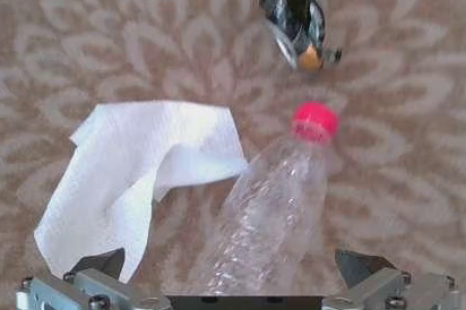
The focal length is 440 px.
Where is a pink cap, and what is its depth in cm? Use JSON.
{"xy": [313, 119], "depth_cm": 31.4}
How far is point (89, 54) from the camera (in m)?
0.41
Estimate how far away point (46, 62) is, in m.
0.41
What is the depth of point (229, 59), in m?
0.39
